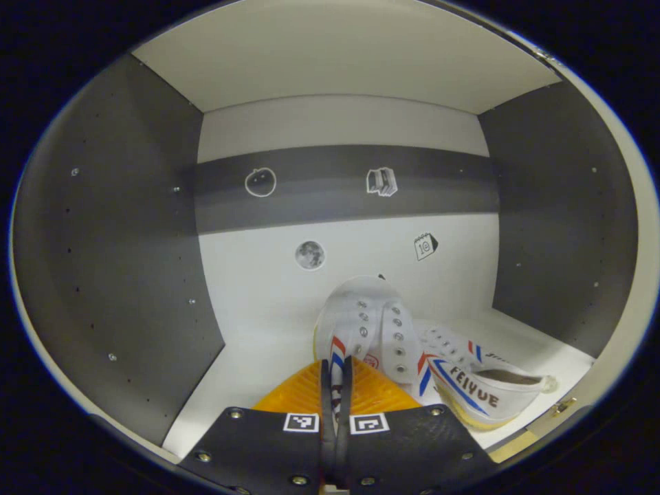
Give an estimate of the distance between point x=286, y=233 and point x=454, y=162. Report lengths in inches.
approximately 12.3 in

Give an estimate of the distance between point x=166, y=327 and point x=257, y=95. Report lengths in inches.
approximately 16.1 in

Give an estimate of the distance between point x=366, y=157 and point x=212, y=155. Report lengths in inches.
approximately 9.4 in

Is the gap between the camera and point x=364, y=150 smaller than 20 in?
yes

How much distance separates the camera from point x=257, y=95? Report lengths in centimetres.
approximately 26.6 cm

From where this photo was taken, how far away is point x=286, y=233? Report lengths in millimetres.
approximately 306 mm

